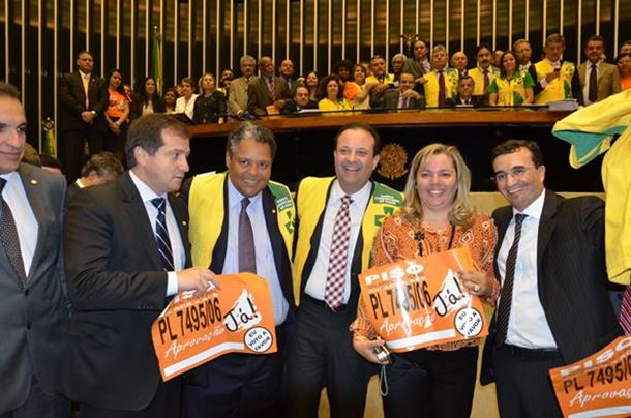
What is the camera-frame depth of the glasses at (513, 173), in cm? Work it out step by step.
Edge pixels: (493, 176), (528, 171)
Actual size across the line of sight ~ 12.9 cm
Apparent size = sqrt((528 - 493)**2 + (176 - 171)**2) = 35 px
Focal length ~ 470 px
Depth = focal length * actual size / apparent size = 470 * 12.9 / 35 = 173.2 cm
